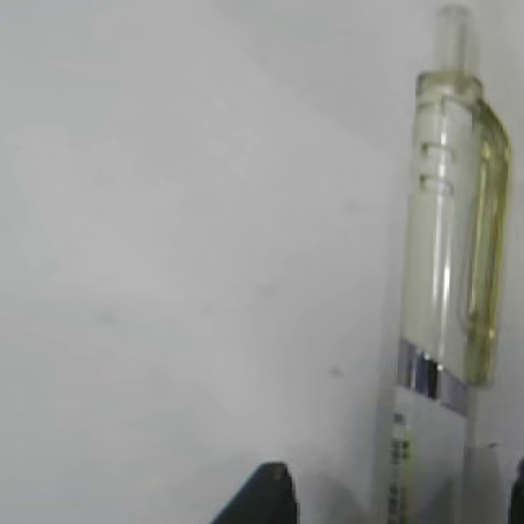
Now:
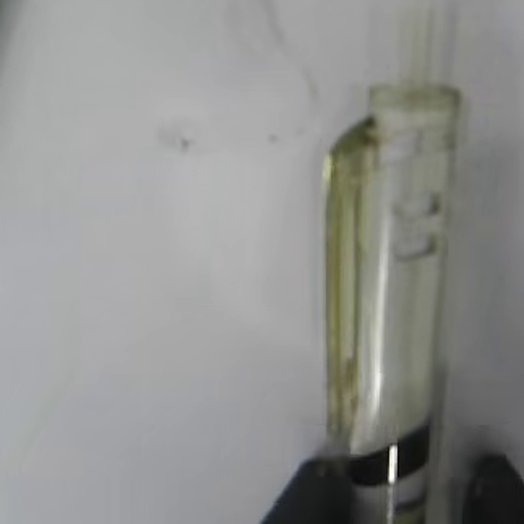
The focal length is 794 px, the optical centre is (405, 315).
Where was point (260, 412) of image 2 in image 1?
out of view
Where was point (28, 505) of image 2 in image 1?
out of view
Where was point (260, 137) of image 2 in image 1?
out of view
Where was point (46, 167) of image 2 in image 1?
out of view
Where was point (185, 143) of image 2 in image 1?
out of view
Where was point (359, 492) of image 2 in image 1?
moved
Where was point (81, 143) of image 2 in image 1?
out of view
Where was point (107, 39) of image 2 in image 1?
out of view
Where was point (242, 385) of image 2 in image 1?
out of view
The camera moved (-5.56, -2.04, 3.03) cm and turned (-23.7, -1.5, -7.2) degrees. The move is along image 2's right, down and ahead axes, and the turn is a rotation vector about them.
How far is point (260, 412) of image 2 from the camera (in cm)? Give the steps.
In image 1: out of view, so can't triangulate
Estimated depth ≈ 11.5 cm
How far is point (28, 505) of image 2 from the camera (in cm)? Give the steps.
In image 1: out of view, so can't triangulate
Estimated depth ≈ 12.4 cm
